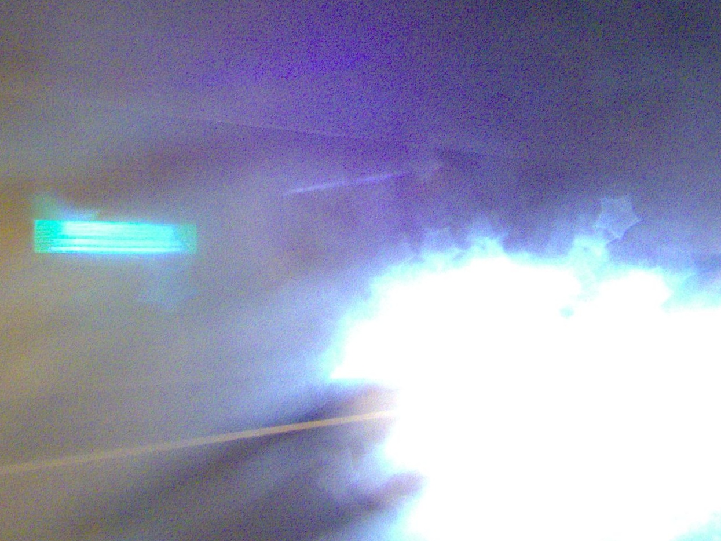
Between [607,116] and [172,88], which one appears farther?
[607,116]

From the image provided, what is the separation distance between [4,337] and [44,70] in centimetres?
232

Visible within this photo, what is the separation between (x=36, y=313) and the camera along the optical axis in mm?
5583

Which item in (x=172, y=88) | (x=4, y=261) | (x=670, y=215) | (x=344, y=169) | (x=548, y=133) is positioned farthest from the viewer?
(x=670, y=215)

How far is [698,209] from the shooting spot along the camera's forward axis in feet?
31.0

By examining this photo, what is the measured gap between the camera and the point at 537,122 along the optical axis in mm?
7732

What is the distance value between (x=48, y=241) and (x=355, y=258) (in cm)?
305

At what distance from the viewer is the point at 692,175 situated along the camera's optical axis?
9.32 meters

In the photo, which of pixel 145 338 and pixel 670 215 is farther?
pixel 670 215

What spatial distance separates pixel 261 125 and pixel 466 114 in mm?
2691

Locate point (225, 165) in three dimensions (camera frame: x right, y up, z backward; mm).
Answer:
(-1396, 1066, -6185)

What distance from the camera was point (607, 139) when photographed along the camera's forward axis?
27.3 ft

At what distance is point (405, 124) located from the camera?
6948 millimetres

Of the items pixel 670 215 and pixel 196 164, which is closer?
pixel 196 164

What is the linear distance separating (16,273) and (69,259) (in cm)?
42

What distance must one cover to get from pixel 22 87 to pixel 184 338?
2614 millimetres

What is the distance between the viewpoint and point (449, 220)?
7326 millimetres

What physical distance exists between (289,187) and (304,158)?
37cm

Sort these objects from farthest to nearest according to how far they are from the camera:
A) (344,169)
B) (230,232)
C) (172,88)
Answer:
1. (344,169)
2. (230,232)
3. (172,88)

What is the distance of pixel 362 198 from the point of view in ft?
22.4

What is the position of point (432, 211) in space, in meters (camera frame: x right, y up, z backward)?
(0.94, 0.73, -7.27)

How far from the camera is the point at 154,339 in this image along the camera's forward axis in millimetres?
5884

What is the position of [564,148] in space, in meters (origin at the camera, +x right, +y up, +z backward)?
(3.00, 1.72, -8.01)
